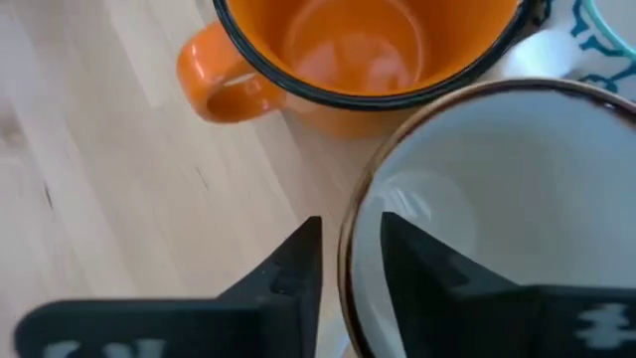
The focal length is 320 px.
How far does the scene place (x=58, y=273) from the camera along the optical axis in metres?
0.350

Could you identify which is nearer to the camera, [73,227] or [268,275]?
[268,275]

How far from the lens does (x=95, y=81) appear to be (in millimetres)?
363

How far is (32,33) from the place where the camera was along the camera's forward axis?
1.215 ft

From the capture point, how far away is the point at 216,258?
13.50 inches

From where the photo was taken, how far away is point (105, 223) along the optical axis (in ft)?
1.152

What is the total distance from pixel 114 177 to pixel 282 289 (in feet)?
1.205

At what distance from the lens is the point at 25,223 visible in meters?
0.356

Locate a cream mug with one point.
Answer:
(497, 209)

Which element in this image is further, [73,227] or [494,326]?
[73,227]

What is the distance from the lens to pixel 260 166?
348 millimetres

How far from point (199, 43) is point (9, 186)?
0.383 m

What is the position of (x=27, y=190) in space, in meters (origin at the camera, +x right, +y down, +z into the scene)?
(-0.327, 0.012, 0.358)

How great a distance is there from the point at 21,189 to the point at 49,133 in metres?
0.069

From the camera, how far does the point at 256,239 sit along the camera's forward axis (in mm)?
343

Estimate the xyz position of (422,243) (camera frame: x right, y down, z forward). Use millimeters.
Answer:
(27, 16, 82)

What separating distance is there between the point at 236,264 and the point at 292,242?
0.280 meters
